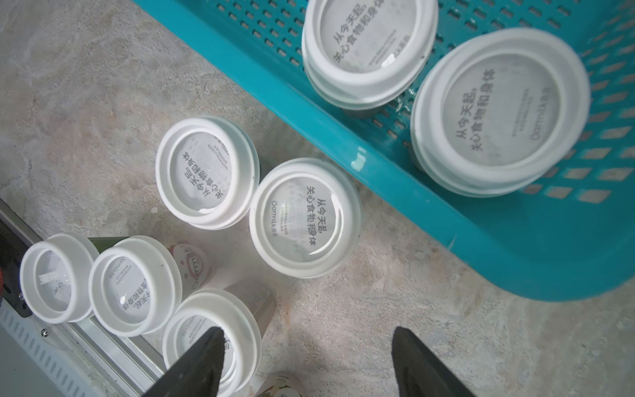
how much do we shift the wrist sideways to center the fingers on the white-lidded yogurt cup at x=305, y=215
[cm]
Left 0.3cm.
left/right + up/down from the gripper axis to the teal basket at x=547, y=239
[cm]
Right 10.3cm, up 3.4cm.
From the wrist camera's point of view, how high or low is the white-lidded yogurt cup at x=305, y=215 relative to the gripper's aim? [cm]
Up 2.0cm.
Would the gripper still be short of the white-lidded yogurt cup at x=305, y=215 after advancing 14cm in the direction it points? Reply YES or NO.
NO.
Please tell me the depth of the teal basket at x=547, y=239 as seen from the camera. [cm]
9.7cm.
